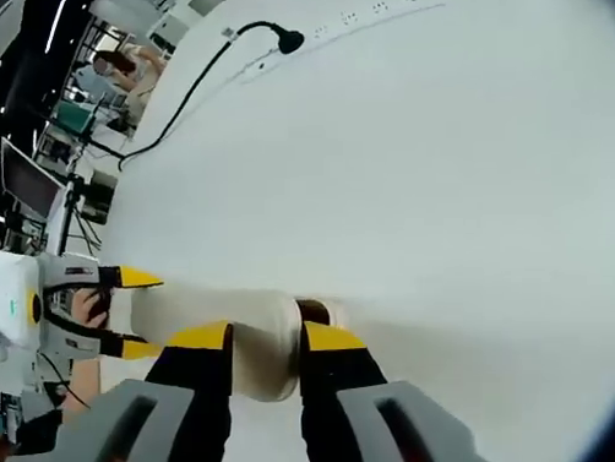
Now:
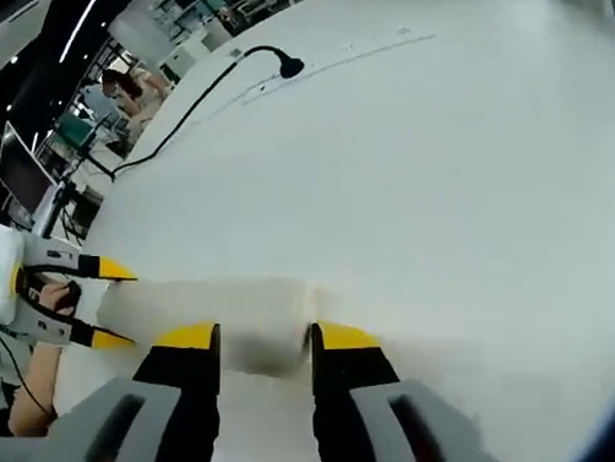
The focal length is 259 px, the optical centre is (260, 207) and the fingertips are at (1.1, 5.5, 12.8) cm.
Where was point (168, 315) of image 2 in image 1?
[192, 318]
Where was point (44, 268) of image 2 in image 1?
[65, 286]
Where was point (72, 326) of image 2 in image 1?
[101, 339]
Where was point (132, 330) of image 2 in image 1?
[162, 336]
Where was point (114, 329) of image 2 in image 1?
[145, 335]
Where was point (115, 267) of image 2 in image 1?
[138, 274]
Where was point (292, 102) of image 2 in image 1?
[293, 80]
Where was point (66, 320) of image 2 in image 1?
[94, 334]
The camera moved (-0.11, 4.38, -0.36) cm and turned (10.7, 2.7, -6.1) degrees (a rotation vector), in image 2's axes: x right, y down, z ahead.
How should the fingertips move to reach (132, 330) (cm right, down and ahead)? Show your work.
Match in image 1: (162, 336)
Lens distortion: large, but it has little effect on this depth
Corrected for the turn = (162, 336) rotated by (-10.7, -2.7, 6.1) degrees = (117, 393)
Parallax in y = 393 - 330 = 63 px
Pixels from centre = 393 - 207 = 186 px
Depth = (focal length * move down - pixels from centre * move ahead) / parallax = (259 * 4.38 - 186 * (-0.36)) / 63 = (1134.42 - (-66.96)) / 63 = 1201.38 / 63 = 19.1 cm
Right of the camera ≈ -11.4 cm
Down from the camera ≈ 10.9 cm
Offset = (right, down, depth) - fingertips = (-11.4, 10.9, 19.1) - (1.1, 5.5, 12.8) = (-12.5, 5.4, 6.3) cm
If I closed now, would that point be between the fingertips? no
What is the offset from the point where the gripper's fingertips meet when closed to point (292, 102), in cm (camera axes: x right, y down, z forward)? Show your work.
Match in image 1: (293, 80)
Lens distortion: large, but it has little effect on this depth
Corrected for the turn = (293, 80) rotated by (-10.7, -2.7, 6.1) degrees = (289, 139)
Parallax in y = 139 - 102 = 37 px
Pixels from centre = 139 - 207 = -68 px
Depth = (focal length * move down - pixels from centre * move ahead) / parallax = (259 * 4.38 - (-68) * (-0.36)) / 37 = (1134.42 - 24.48) / 37 = 1109.94 / 37 = 30.0 cm
Right of the camera ≈ 3.9 cm
Down from the camera ≈ -13.0 cm
Offset = (right, down, depth) - fingertips = (3.9, -13.0, 30.0) - (1.1, 5.5, 12.8) = (2.8, -18.5, 17.2) cm
If I closed now, would that point be between the fingertips? no
